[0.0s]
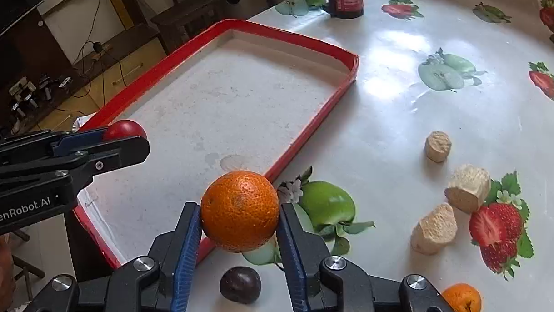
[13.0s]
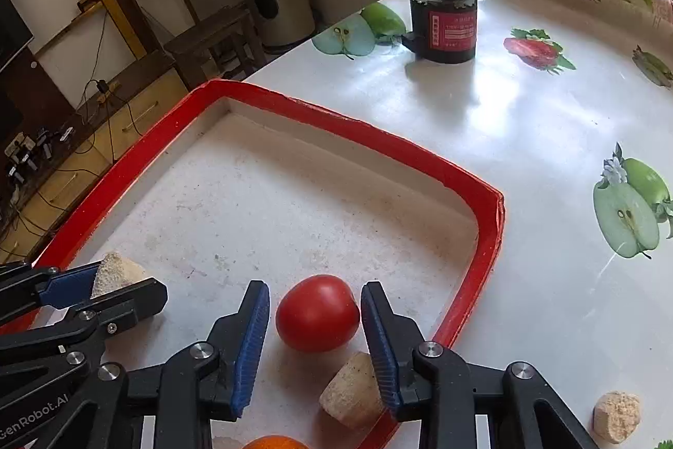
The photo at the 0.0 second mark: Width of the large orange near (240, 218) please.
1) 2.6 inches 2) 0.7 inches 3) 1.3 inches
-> 3) 1.3 inches
